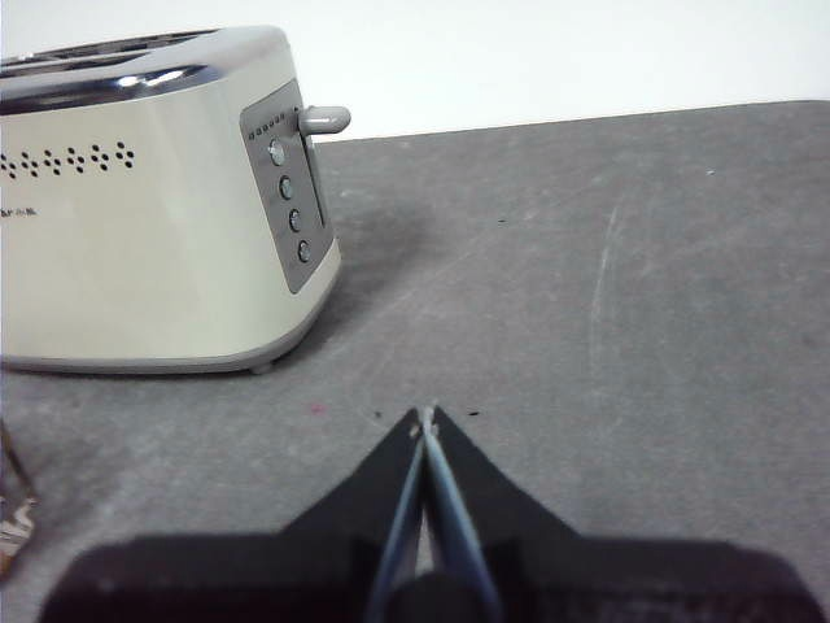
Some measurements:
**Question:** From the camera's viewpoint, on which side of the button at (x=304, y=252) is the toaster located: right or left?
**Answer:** Left.

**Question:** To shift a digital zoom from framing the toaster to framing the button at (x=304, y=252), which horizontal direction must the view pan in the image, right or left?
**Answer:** Right.

